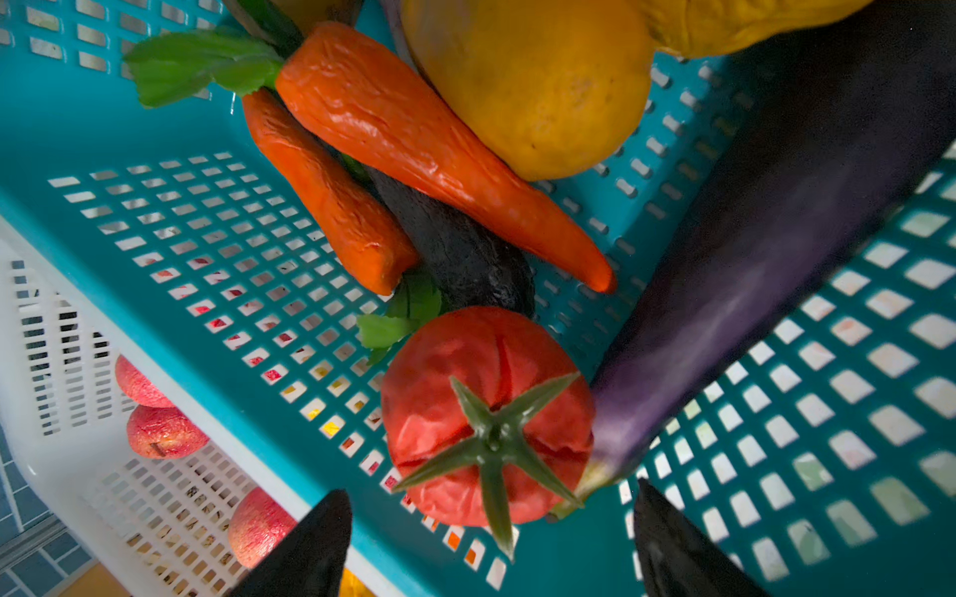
Operator: One person says the tomato at 486,414 is left of the eggplant at 750,269 in the camera view; another says right. Which word did the mistaken person use: left or right?
Robot: right
Operator: Suppose the eggplant at 750,269 is centered in the frame; which way should the camera turn to center the tomato at 486,414 instead, left or right?
Robot: left
Operator: Reading the image line by line, starting at the top like a page of text, which of the eggplant at 750,269 or the tomato at 486,414 comes later?
Robot: the tomato
Operator: Is the horizontal gap from the teal basket at 155,269 to the right edge bigger than half the image width?
Robot: yes
